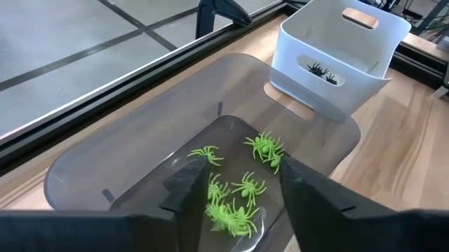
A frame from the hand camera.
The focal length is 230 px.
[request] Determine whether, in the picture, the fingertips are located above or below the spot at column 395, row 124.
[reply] The fingertips appear below the spot at column 395, row 124 in the picture.
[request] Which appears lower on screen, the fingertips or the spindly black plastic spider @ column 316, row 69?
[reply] The fingertips are lower in the photo.
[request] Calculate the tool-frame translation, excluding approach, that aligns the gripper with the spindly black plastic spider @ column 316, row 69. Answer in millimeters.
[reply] The in-plane displacement from the gripper axis to the spindly black plastic spider @ column 316, row 69 amounts to 100 mm right and 28 mm up.
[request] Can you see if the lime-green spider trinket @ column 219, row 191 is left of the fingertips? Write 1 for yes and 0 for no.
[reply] 1
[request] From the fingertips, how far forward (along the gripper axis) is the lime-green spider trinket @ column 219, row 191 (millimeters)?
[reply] Along where the gripper points, the separation between its tips and the lime-green spider trinket @ column 219, row 191 is 84 mm.
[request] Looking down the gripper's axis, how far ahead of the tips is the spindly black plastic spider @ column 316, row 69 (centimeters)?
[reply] The fingertips would draw even with the spindly black plastic spider @ column 316, row 69 after a forward move of 19.2 cm.
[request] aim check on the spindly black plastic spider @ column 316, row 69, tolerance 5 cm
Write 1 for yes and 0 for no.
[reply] 0
